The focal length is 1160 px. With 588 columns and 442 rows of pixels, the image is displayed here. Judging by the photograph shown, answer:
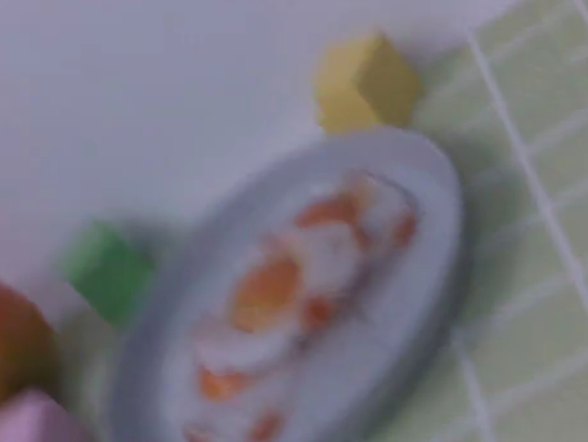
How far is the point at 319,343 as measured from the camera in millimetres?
472

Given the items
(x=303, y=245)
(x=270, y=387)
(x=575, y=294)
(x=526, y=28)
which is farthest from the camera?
(x=526, y=28)

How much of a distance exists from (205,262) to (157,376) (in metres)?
0.066

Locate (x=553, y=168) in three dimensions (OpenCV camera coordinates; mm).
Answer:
(100, -20, 461)

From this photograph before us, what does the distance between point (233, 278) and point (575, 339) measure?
0.196 meters

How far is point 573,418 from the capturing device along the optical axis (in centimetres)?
36.8

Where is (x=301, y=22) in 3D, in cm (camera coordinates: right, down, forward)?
(0.3, -9.4, 57.1)

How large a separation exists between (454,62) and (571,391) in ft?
0.747

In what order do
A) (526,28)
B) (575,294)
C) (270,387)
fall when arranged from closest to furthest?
(575,294) → (270,387) → (526,28)

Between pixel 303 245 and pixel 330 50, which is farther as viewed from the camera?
pixel 330 50

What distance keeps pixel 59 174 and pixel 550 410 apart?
320mm

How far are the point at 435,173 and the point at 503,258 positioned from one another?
0.193 ft

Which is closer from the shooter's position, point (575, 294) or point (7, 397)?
point (575, 294)

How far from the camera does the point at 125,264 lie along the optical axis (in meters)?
0.592

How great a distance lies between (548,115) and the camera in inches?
19.21

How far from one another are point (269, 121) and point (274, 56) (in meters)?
0.035

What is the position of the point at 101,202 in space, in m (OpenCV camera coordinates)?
(-0.102, -0.010, 0.617)

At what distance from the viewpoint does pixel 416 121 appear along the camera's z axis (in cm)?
54.9

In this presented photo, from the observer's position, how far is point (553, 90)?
497 mm

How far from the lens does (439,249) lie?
0.465 meters

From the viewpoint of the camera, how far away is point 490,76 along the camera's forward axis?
53.4 cm

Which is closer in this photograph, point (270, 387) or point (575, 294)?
point (575, 294)

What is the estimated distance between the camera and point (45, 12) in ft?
1.834
